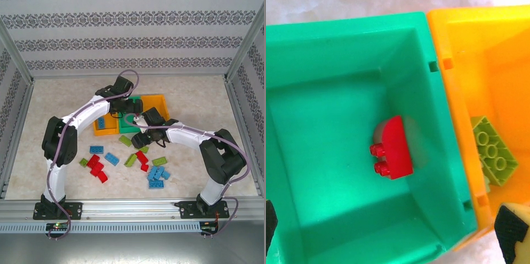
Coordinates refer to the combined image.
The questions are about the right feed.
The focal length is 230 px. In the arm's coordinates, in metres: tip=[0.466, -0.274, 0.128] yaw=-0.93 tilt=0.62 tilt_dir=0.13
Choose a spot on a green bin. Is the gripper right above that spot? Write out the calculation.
Green bin: pixel (318, 60)
Spot straight below the gripper: (343, 178)
Offset right in the picture: about -0.026 m
Offset up in the picture: about 0.084 m
Picture right, in the arm's axes = (cos(yaw), sin(yaw)) = (cos(-0.93), sin(-0.93)) = (0.598, -0.802)
Picture up, in the arm's axes = (-sin(yaw), cos(yaw)) = (0.802, 0.598)
Move = offset right * picture right + offset up * picture up = -0.026 * (0.598, -0.802) + 0.084 * (0.802, 0.598) = (0.052, 0.071) m
Goal = tip + move = (0.466, -0.274) + (0.052, 0.071) = (0.518, -0.203) m
Length of the move = sqrt(0.052^2 + 0.071^2) = 0.088 m
Lined up (within 0.02 m)? 0.088 >= 0.02, so no
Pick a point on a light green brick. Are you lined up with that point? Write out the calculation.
Light green brick: pixel (492, 151)
Spot straight below the gripper: (343, 178)
Offset right in the picture: about 0.140 m
Offset up in the picture: about 0.023 m
Picture right, in the arm's axes = (cos(yaw), sin(yaw)) = (cos(-0.93), sin(-0.93)) = (0.598, -0.802)
Picture up, in the arm's axes = (-sin(yaw), cos(yaw)) = (0.802, 0.598)
Move = offset right * picture right + offset up * picture up = 0.140 * (0.598, -0.802) + 0.023 * (0.802, 0.598) = (0.102, -0.099) m
Goal = tip + move = (0.466, -0.274) + (0.102, -0.099) = (0.568, -0.373) m
Length of the move = sqrt(0.102^2 + (-0.099)^2) = 0.142 m
Lined up (within 0.02 m)? 0.142 >= 0.02, so no
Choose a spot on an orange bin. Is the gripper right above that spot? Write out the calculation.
Orange bin: pixel (523, 66)
Spot straight below the gripper: (343, 178)
Offset right in the picture: about 0.156 m
Offset up in the picture: about 0.102 m
Picture right, in the arm's axes = (cos(yaw), sin(yaw)) = (cos(-0.93), sin(-0.93)) = (0.598, -0.802)
Picture up, in the arm's axes = (-sin(yaw), cos(yaw)) = (0.802, 0.598)
Move = offset right * picture right + offset up * picture up = 0.156 * (0.598, -0.802) + 0.102 * (0.802, 0.598) = (0.175, -0.064) m
Goal = tip + move = (0.466, -0.274) + (0.175, -0.064) = (0.641, -0.338) m
Length of the move = sqrt(0.175^2 + (-0.064)^2) = 0.186 m
Lined up (within 0.02 m)? 0.186 >= 0.02, so no
